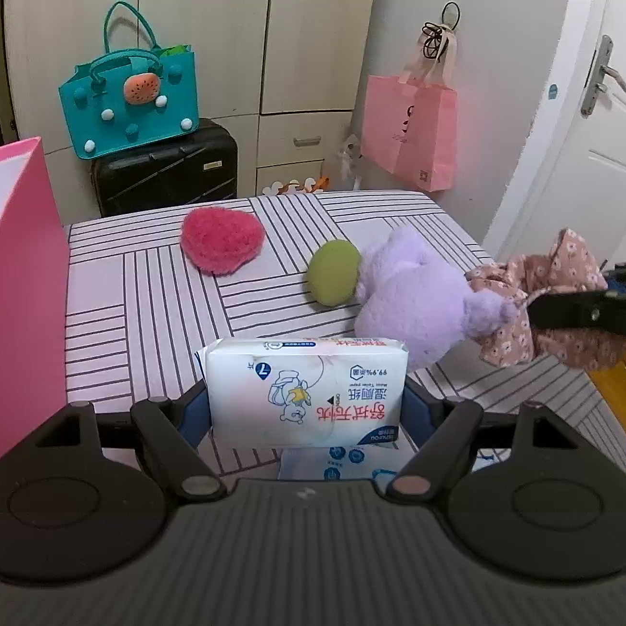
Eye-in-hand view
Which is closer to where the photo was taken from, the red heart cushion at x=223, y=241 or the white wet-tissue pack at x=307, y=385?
the white wet-tissue pack
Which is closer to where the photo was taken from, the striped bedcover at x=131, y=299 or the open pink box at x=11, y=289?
the open pink box
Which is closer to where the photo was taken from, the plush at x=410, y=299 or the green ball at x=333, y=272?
the plush
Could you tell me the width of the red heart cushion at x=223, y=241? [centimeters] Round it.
roughly 6 cm
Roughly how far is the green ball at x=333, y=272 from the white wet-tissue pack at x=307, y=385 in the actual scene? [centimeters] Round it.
roughly 13 cm
